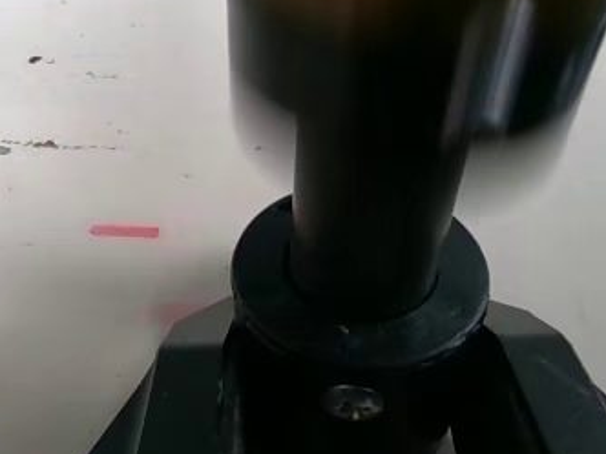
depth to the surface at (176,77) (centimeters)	15.2
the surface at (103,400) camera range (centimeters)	9.6
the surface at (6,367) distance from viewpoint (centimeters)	9.9
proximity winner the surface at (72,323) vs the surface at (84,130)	surface at (72,323)
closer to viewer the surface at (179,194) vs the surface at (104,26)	surface at (179,194)
